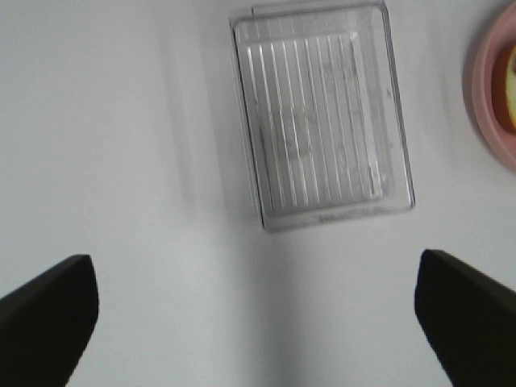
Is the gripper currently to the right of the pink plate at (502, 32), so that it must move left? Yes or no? no
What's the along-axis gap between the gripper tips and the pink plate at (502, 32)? I'd say 294 mm.
